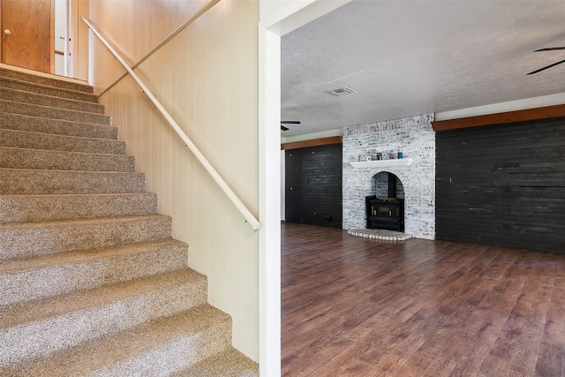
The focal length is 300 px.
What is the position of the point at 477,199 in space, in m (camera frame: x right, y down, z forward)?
(4.09, 0.24, 6.21)

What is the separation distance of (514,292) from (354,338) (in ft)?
7.81

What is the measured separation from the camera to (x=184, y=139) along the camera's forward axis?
2.07 m

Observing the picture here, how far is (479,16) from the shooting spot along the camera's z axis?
2.89m

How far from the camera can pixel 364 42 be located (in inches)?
137

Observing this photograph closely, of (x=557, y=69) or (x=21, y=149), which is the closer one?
(x=21, y=149)

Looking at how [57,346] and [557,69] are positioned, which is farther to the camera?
[557,69]

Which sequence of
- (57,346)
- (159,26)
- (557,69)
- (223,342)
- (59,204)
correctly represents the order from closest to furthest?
(57,346) → (223,342) → (59,204) → (159,26) → (557,69)

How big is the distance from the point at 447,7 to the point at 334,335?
3125mm

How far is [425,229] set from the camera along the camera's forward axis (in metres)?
6.89

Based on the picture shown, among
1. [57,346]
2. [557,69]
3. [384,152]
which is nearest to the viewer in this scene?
[57,346]

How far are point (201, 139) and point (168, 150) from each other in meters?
0.55

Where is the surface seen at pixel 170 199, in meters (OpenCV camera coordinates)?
(-0.94, 0.10, 2.49)

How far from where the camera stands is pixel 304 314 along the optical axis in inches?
111

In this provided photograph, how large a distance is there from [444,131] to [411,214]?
205 centimetres

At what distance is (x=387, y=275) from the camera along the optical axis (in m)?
4.08

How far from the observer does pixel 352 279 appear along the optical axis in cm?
389

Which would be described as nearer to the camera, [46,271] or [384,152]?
[46,271]

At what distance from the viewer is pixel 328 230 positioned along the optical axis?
8211mm

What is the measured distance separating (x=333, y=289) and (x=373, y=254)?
2.06 m

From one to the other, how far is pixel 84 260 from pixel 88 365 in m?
0.67

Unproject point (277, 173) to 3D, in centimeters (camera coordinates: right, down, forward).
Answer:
(-3, -8, 165)

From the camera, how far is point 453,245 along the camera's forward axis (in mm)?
6094
